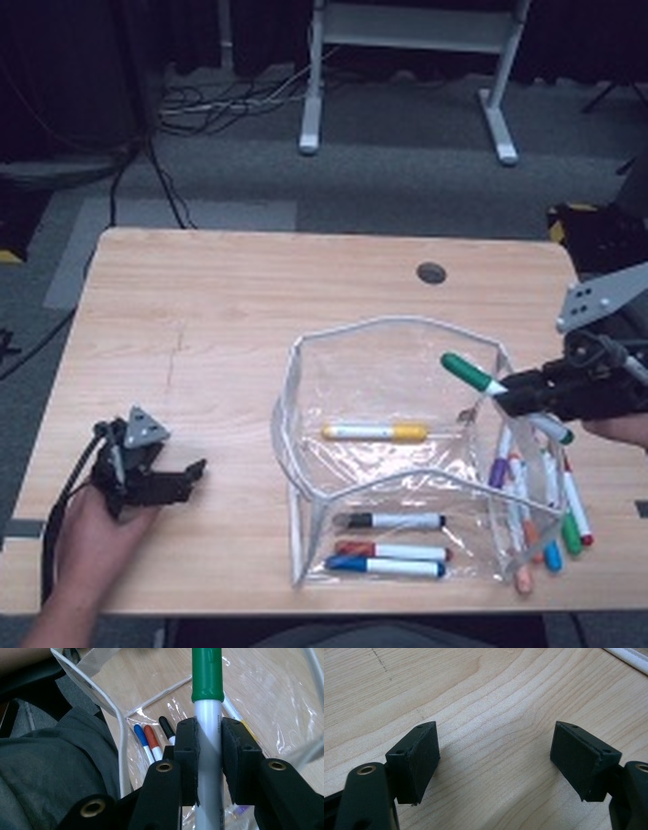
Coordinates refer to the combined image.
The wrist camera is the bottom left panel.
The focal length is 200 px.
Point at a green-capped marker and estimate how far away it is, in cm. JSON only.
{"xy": [208, 674], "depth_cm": 10.7}
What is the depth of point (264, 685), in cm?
38.4
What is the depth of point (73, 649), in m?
0.45
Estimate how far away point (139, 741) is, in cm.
35.2
